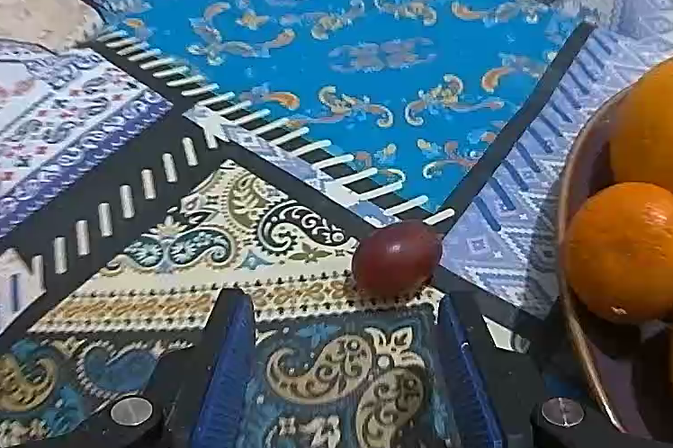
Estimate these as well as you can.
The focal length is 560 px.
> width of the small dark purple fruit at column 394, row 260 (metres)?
~0.023 m.
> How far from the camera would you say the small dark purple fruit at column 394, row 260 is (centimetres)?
~14.7 cm.
